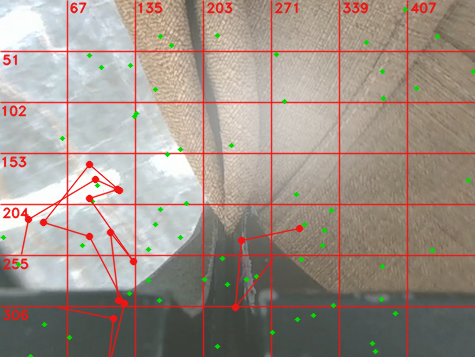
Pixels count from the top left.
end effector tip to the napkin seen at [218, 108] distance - 1.8 inches.
